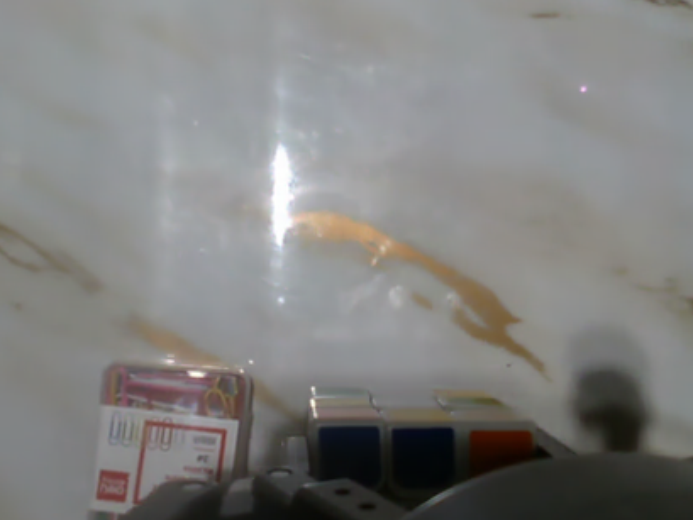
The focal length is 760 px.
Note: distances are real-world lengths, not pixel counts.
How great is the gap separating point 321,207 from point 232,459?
9.9 cm

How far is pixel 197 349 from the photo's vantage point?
0.935ft

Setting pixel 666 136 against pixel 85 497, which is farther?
pixel 666 136

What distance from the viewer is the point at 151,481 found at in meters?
0.25

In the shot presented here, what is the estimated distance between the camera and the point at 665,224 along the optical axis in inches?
11.91

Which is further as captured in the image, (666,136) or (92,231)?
(666,136)

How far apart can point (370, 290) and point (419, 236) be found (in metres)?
0.03

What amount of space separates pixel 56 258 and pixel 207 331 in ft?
0.21

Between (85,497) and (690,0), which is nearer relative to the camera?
(85,497)

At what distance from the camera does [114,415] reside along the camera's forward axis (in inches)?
10.06

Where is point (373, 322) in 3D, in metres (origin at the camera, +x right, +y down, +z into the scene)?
(0.010, 0.024, 0.291)

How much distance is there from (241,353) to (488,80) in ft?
0.46

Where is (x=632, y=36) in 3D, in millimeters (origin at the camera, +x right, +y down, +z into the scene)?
(109, -85, 307)

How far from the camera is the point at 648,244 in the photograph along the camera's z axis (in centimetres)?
30.1

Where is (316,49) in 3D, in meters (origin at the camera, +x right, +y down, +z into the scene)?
(-0.012, -0.081, 0.297)

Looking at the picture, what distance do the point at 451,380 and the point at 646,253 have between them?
88 mm

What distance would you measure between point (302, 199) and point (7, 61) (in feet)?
0.41

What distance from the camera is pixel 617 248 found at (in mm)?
300

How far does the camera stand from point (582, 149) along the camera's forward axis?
0.30m

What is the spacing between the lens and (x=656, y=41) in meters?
0.31

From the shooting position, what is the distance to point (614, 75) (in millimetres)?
305
